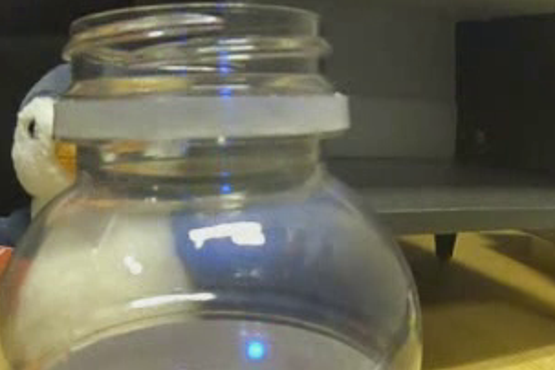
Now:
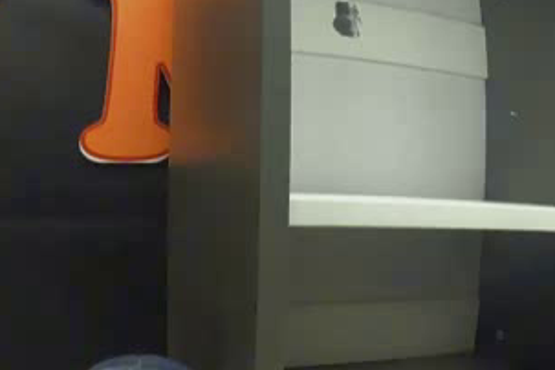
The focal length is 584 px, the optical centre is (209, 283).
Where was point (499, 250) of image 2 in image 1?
[471, 51]
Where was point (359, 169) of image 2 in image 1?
out of view
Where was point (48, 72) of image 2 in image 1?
out of view
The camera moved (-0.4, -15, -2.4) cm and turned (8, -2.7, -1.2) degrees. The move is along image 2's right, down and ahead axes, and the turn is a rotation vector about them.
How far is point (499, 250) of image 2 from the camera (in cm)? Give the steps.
Match in image 1: (471, 51)
Lens distortion: too large to triangulate
Depth by eye ≈ 56.9 cm
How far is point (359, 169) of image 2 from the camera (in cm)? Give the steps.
Match in image 1: out of view, so can't triangulate
Depth by eye ≈ 62.3 cm
